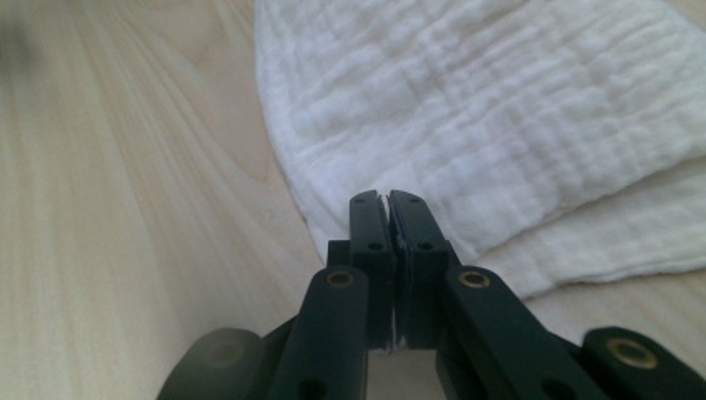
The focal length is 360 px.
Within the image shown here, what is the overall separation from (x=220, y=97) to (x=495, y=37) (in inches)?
4.41

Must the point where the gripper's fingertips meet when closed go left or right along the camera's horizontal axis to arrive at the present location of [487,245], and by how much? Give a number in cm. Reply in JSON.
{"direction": "right", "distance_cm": 2.5}

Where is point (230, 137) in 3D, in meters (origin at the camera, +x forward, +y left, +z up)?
(0.146, 0.049, 0.026)

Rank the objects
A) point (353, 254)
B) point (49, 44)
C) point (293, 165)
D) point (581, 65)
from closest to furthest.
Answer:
point (353, 254) → point (581, 65) → point (293, 165) → point (49, 44)

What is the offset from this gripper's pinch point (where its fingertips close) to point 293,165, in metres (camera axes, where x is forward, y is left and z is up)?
(0.019, 0.030, 0.021)

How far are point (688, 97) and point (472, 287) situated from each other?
0.340 ft

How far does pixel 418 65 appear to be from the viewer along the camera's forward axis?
11.4cm

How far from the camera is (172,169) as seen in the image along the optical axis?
145mm

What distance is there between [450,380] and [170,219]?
0.11 m

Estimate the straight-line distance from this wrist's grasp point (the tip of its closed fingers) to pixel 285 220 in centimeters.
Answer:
3.4

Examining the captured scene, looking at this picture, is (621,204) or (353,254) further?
(621,204)

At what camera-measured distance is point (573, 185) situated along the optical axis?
4.20 inches

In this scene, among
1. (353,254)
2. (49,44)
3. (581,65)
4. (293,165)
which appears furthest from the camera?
(49,44)

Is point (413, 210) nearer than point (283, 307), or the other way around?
point (413, 210)

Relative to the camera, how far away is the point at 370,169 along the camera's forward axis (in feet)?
0.34

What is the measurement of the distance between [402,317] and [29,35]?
0.28 m

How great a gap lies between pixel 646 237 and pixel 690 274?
1.2 centimetres

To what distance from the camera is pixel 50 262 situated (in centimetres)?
13.9

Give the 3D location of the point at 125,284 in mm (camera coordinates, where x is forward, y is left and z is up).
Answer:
(127, 80, -29)

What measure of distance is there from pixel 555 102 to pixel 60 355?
172 millimetres

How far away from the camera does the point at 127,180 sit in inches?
5.82

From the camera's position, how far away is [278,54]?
0.16 metres

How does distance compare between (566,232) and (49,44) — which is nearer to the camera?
(566,232)

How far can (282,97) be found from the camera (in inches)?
5.83

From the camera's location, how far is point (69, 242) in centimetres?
14.1

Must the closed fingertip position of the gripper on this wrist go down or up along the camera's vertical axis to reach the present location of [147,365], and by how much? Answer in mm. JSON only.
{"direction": "down", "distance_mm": 43}

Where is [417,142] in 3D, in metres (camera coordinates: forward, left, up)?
(0.103, -0.019, 0.017)
